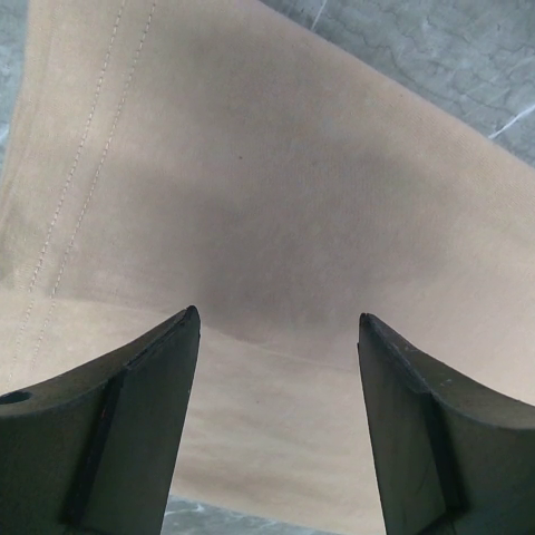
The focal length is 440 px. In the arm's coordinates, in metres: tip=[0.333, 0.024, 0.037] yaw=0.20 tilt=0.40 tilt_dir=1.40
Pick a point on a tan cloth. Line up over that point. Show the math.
Tan cloth: at (205, 158)
Spot straight below the gripper: (270, 281)
Offset right in the image ≈ -0.020 m
Offset up in the image ≈ 0.050 m
Image right, in the arm's axes = (cos(yaw), sin(yaw)) = (cos(0.20), sin(0.20)) = (0.980, 0.199)
Image up, in the arm's axes = (-sin(yaw), cos(yaw)) = (-0.199, 0.980)
Move = offset right × image right + offset up × image up = -0.020 × (0.980, 0.199) + 0.050 × (-0.199, 0.980) = (-0.030, 0.045) m
Target = tip + move = (0.333, 0.024) + (-0.030, 0.045) = (0.303, 0.069) m
Length of the move = √((-0.030)² + 0.045²) = 0.054 m
Lined up before moving (within 0.02 m)? 0.054 ≥ 0.02, so no
